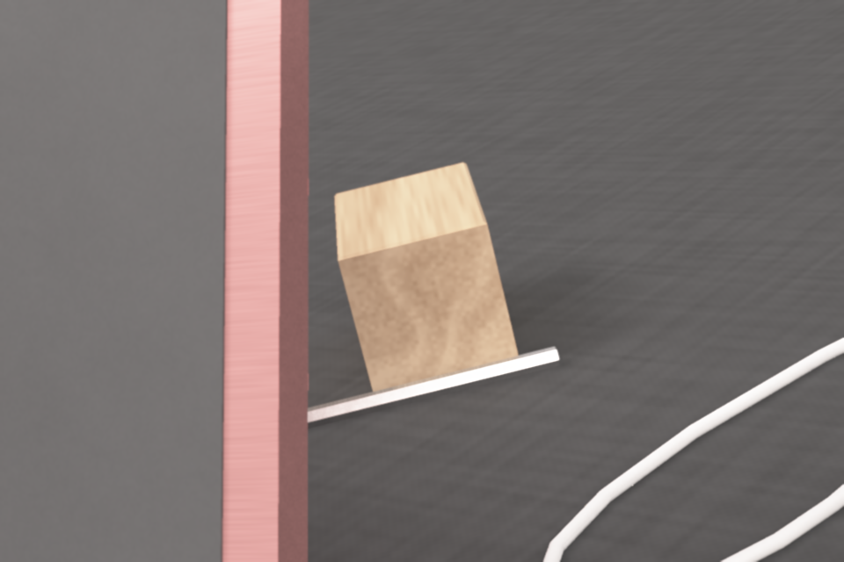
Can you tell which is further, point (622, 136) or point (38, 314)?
point (622, 136)

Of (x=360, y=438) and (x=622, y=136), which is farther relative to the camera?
(x=622, y=136)

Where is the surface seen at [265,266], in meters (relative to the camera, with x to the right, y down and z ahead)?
(-0.022, -0.002, 0.251)

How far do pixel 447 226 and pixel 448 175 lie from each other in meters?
0.050

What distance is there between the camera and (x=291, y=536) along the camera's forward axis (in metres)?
0.248

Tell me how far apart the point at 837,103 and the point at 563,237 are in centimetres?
13.5

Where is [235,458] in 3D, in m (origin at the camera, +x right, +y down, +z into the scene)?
(-0.026, 0.025, 0.250)

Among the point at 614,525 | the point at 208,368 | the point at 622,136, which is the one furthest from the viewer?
the point at 622,136

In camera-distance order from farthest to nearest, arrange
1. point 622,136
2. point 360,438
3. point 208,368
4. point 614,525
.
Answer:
point 622,136, point 360,438, point 614,525, point 208,368

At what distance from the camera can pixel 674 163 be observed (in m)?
0.614

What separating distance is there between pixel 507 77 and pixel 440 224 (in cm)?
34.8

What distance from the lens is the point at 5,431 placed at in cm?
26.8

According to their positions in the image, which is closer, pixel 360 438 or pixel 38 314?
pixel 38 314

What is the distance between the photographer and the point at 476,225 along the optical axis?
1.503ft

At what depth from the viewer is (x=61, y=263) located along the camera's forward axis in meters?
0.267

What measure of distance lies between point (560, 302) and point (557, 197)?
0.105m

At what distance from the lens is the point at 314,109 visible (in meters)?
0.837

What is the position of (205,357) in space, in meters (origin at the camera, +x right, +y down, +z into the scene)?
(-0.031, 0.011, 0.253)

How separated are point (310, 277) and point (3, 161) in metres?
0.316

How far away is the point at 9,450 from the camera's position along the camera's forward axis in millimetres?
267

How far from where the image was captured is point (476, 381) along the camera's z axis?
46.4 centimetres

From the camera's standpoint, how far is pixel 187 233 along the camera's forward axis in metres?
0.258

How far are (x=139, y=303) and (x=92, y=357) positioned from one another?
0.011 metres
